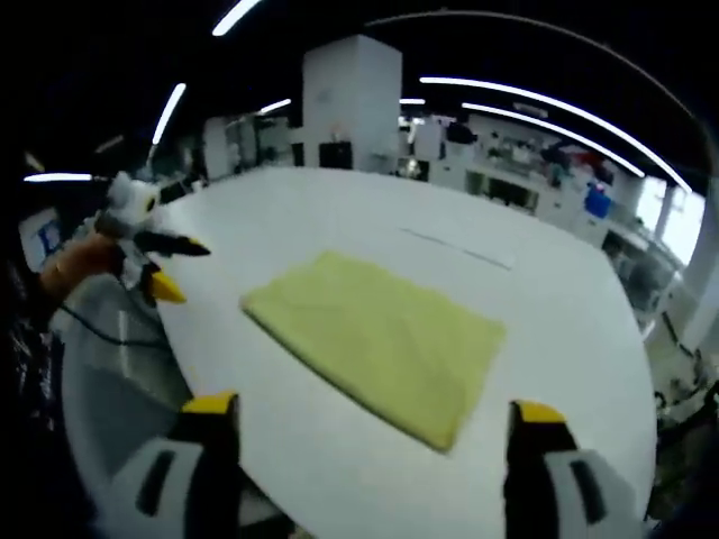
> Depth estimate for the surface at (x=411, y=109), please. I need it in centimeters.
Estimated at 452.8cm.
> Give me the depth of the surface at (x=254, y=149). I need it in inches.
Roughly 183.8in from the viewpoint.
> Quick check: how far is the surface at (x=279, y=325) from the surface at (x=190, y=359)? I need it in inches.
Around 5.9in, point to point.
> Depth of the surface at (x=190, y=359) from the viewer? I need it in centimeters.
Roughly 25.8cm.
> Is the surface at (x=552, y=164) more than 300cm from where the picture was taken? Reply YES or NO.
YES
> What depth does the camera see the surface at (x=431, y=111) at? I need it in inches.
The camera is 183.9in from the surface at (x=431, y=111).
